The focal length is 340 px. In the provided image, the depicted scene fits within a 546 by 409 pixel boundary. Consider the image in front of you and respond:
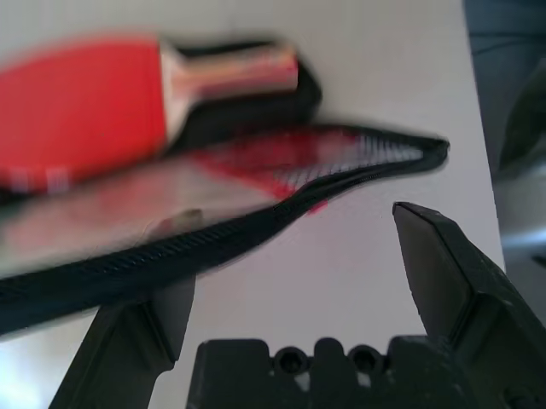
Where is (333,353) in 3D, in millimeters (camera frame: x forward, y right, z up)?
(63, 11, -28)

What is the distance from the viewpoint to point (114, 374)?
0.229 ft

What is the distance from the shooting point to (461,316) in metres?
0.076

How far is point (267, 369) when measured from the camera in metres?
0.061

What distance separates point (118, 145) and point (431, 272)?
25.1 centimetres

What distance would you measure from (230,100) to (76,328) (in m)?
0.204

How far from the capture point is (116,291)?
0.269 feet

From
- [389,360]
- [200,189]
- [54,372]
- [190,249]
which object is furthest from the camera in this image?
[200,189]

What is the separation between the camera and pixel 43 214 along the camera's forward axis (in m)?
0.236

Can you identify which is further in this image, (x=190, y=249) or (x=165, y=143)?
(x=165, y=143)

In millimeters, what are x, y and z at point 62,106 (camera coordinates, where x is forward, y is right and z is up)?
(281, -178, 85)

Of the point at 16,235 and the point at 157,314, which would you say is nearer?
the point at 157,314

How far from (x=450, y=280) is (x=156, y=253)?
77 millimetres

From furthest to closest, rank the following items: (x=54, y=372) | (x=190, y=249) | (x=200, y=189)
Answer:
(x=200, y=189), (x=54, y=372), (x=190, y=249)

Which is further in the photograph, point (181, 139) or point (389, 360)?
point (181, 139)

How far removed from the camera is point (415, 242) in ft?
0.338

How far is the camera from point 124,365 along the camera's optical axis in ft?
0.242

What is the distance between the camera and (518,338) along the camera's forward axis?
66mm

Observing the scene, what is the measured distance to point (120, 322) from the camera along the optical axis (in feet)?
0.244

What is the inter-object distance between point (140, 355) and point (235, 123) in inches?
8.79

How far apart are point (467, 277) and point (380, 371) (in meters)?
0.032

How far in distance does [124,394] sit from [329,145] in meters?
0.229

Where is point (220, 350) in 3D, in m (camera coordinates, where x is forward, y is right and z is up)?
(0.064, -0.010, -0.027)
